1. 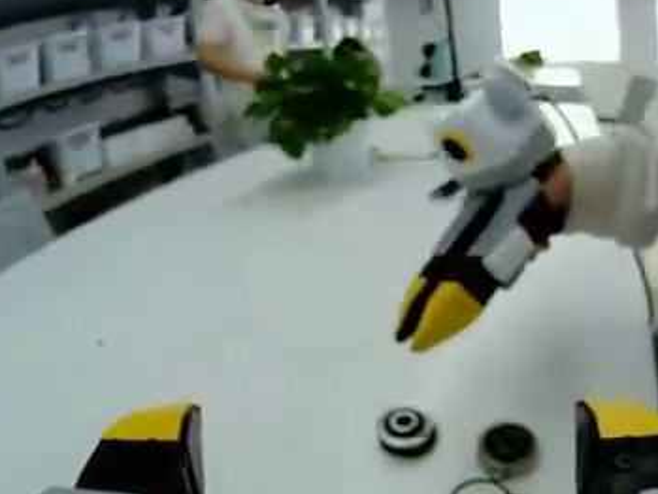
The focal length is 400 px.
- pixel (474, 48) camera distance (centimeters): 445.9
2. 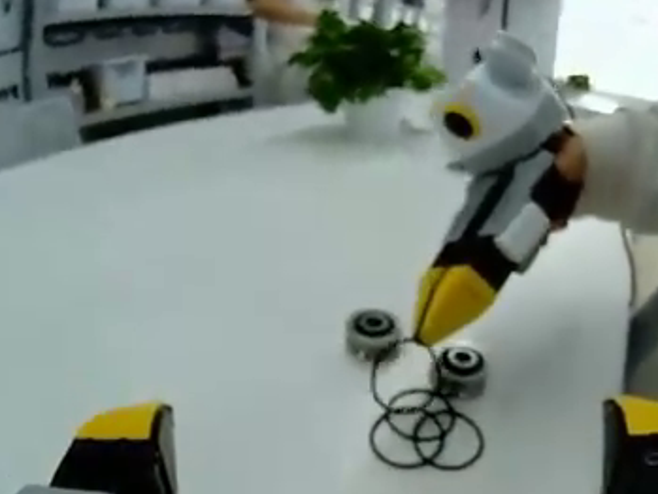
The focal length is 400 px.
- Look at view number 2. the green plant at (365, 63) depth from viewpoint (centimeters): 79.7
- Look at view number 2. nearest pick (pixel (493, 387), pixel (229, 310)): pixel (493, 387)
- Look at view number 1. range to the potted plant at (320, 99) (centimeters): 78.8
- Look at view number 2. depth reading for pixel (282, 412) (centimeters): 23.9
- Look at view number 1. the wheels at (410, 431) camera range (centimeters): 25.9
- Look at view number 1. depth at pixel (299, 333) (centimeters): 42.0
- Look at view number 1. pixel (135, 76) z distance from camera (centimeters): 241.5
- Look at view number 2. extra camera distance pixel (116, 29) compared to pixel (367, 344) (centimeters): 179.7
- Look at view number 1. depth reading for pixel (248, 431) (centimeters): 30.6
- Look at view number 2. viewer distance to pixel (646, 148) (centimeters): 20.5
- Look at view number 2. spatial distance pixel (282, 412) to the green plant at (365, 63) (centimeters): 75.6
